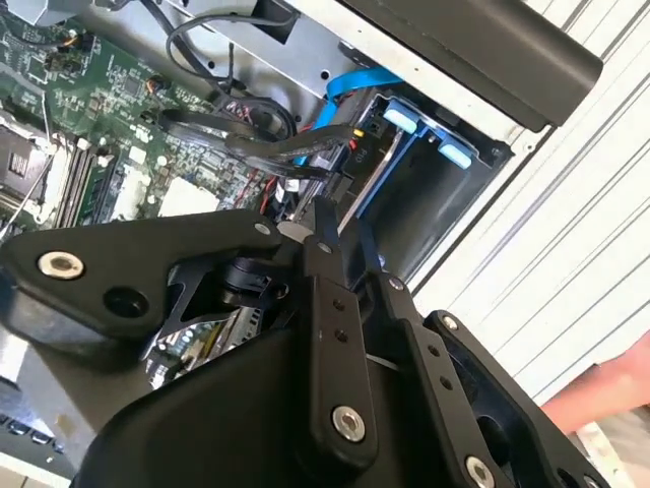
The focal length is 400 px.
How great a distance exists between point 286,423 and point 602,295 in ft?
1.388

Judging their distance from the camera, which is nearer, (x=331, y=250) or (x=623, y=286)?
(x=331, y=250)

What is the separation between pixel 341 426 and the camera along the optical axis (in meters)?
0.064

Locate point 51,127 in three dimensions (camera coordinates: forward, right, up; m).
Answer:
(0.351, -0.240, 0.101)

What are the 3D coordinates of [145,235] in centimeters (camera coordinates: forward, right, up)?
(8.7, -3.8, 0.1)

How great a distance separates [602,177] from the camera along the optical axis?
13.26 inches

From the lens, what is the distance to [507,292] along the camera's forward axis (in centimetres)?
39.7

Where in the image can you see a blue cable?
[336,87]

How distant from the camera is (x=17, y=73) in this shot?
0.336 meters

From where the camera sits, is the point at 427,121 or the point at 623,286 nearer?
the point at 427,121

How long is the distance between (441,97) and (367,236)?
0.073 metres

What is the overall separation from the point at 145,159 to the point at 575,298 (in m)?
0.427

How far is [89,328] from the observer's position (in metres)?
0.064

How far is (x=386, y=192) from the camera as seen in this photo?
0.353 meters

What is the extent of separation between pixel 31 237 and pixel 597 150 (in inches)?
15.18

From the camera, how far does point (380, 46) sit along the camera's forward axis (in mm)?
165

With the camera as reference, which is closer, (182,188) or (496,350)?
(182,188)

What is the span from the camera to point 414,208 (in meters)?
0.277
